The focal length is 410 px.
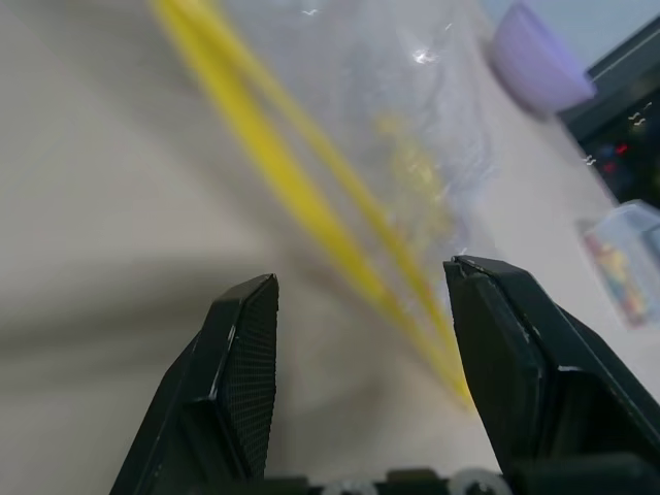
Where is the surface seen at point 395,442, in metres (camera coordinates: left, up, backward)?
(-0.020, -0.058, -0.117)

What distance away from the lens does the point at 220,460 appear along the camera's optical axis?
0.212 feet

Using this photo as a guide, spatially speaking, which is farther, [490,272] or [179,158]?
[179,158]

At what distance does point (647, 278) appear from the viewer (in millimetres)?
336

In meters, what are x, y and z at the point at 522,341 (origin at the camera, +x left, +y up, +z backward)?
(-0.031, -0.015, -0.063)

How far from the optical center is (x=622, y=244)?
346 mm

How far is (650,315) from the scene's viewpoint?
1.027 feet

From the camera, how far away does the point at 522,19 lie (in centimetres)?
39.0

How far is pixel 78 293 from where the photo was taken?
90 mm

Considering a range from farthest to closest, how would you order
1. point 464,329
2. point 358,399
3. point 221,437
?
point 358,399, point 464,329, point 221,437

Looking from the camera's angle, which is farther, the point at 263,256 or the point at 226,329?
the point at 263,256

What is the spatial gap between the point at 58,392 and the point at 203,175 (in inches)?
2.88

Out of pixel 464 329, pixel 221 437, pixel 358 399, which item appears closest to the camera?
pixel 221 437

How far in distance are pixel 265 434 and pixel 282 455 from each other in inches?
0.83

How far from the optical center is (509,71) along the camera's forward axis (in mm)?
413

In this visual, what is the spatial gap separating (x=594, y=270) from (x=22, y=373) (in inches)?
14.81

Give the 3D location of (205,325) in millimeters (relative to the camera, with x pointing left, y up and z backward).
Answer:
(22, -15, -73)

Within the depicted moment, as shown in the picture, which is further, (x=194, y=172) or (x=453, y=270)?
(x=194, y=172)

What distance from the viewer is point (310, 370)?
0.11 meters

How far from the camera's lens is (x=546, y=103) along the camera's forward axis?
401 mm

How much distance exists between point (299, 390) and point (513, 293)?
6.4 centimetres
